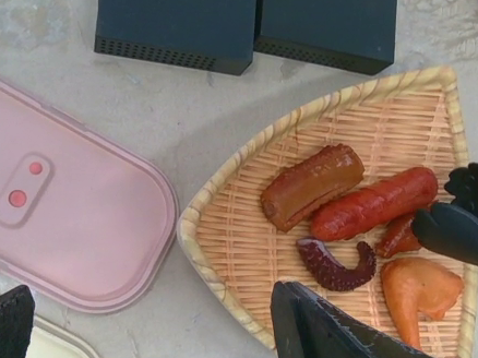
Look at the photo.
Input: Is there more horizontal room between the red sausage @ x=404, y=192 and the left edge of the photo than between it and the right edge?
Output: Yes
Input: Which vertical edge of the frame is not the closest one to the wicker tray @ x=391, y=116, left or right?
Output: Left
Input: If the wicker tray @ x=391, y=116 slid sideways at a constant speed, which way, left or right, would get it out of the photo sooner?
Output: Right
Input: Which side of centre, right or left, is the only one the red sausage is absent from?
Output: Left
